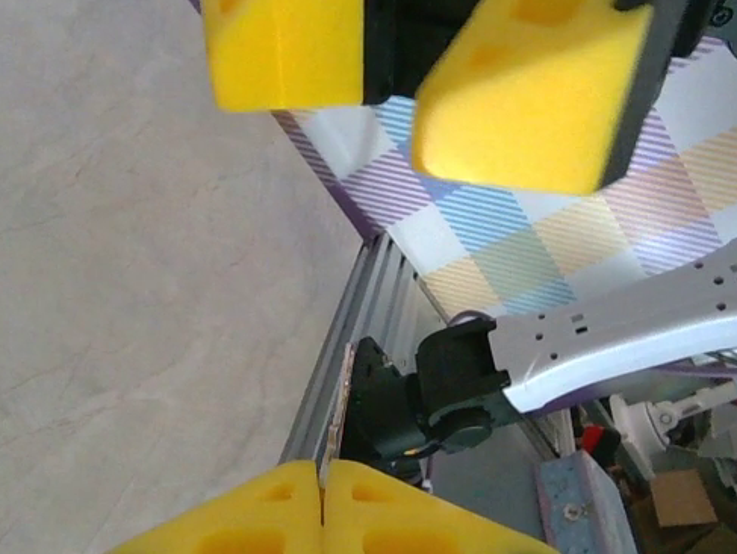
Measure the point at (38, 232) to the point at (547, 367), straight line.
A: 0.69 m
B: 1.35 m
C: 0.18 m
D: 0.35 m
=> D
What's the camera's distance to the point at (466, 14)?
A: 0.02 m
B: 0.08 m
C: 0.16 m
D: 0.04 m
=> C
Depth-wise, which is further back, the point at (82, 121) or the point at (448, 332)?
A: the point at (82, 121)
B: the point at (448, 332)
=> B
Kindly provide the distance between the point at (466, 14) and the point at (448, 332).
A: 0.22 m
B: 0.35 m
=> B
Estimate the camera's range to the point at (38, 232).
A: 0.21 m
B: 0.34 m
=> B
